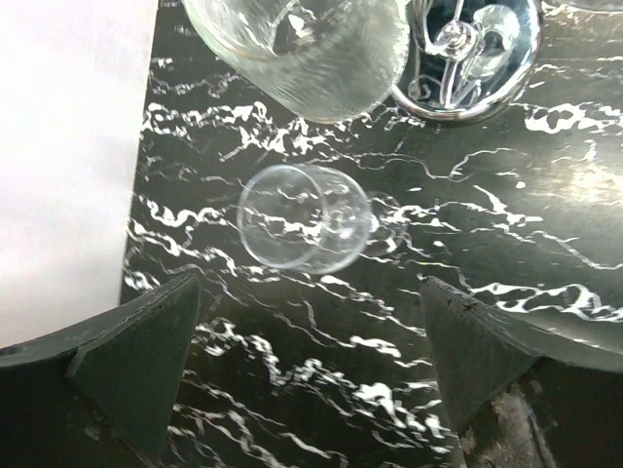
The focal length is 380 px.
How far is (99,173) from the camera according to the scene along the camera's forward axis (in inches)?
20.29

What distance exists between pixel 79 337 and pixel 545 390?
97 millimetres

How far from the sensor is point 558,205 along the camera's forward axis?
13.16 inches

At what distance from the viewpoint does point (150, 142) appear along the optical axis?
551mm

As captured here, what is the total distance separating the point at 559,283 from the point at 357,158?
22.7 cm

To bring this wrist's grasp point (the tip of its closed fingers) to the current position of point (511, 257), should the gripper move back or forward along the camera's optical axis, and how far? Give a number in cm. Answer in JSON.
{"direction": "forward", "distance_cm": 20.1}

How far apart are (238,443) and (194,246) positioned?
0.863 feet

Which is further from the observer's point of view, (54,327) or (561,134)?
(54,327)

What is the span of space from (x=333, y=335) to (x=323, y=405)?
8.2 cm

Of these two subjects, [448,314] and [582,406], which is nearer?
[582,406]

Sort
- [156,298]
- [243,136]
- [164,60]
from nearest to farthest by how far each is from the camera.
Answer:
[156,298]
[243,136]
[164,60]

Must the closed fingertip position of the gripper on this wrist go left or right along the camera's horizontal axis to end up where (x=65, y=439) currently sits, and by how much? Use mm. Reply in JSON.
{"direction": "left", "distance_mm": 45}

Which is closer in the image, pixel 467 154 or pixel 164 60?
pixel 467 154

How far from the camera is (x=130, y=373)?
3.73 inches

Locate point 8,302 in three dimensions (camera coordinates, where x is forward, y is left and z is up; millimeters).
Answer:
(441, 358, -77)

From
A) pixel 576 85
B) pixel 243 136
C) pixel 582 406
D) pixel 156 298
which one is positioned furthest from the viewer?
pixel 243 136

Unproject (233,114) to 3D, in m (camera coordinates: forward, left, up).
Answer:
(0.487, 0.103, 0.158)

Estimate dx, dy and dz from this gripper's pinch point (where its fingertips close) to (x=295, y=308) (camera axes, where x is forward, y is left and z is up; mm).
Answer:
(300, 19, -64)

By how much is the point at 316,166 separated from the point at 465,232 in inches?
6.97

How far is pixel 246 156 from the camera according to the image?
0.478m

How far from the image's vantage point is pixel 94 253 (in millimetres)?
531

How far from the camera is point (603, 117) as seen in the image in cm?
32.0

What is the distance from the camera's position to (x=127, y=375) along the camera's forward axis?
92 mm

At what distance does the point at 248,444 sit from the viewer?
479mm

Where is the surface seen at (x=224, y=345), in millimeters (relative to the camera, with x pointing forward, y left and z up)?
(494, 115, -141)

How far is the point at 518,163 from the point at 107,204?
51.6 cm

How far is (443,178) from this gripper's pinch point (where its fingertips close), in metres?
0.274
